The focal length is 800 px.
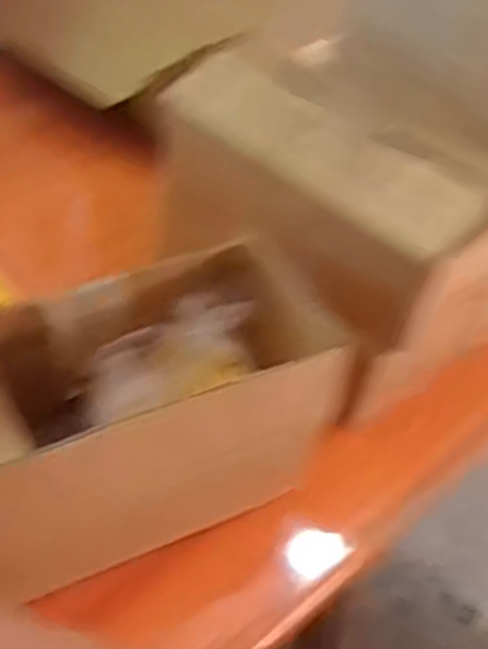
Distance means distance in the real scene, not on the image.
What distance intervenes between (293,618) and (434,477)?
0.14 meters

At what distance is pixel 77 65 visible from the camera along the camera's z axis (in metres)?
0.72

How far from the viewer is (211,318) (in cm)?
45.5

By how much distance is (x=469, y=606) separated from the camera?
4.030ft

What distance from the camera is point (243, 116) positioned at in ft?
1.62

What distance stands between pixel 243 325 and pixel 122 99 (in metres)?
0.34

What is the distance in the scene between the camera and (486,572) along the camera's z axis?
1322 mm

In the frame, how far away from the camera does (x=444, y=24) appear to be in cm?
50.2

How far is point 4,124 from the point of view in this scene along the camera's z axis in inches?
31.12

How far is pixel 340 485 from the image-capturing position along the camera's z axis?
50.0 centimetres

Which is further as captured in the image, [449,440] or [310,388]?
[449,440]

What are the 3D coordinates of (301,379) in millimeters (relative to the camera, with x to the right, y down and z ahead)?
(29, 29, 412)

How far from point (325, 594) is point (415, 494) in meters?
0.09

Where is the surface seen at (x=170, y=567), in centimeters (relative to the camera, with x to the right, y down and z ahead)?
(-4.2, 13.9, 44.4)

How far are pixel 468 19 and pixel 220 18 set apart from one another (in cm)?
30.5

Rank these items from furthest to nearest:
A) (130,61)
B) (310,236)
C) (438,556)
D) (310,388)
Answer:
(438,556) → (130,61) → (310,236) → (310,388)

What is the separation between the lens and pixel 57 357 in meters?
0.43

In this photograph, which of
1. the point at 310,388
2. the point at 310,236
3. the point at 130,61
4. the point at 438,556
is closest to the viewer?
the point at 310,388

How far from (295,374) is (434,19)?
0.792ft

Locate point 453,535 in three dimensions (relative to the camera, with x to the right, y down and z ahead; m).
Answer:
(0.347, 0.357, 1.355)

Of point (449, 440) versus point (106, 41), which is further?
point (106, 41)

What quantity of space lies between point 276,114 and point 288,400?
0.576ft

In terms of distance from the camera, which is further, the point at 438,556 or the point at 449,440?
the point at 438,556
